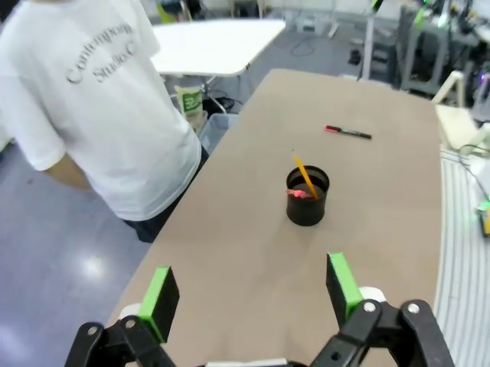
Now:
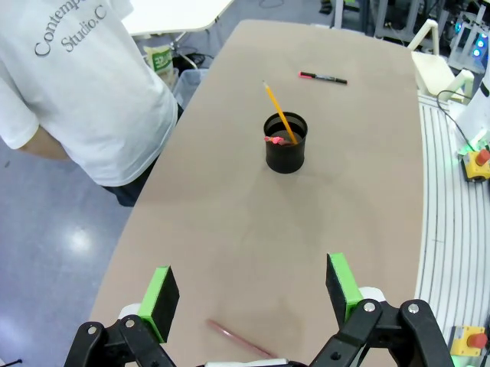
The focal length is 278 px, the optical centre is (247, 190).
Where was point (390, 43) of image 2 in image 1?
[415, 97]
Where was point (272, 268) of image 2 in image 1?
[282, 319]
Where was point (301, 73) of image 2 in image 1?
[326, 127]
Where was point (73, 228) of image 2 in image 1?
[88, 256]
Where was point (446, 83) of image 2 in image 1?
[469, 137]
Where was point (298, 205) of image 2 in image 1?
[314, 258]
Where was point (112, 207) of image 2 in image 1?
[129, 240]
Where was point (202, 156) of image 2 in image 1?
[223, 202]
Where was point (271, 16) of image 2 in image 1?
[301, 65]
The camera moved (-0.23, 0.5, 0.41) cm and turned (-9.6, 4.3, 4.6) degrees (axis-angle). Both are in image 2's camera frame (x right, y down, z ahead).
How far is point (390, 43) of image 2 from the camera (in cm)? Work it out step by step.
Same point in image 1: (415, 97)
Lens distortion: too large to triangulate
Depth: about 74.8 cm
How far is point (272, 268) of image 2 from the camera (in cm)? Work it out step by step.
Same point in image 1: (282, 319)
Lens distortion: too large to triangulate
Depth: about 49.3 cm
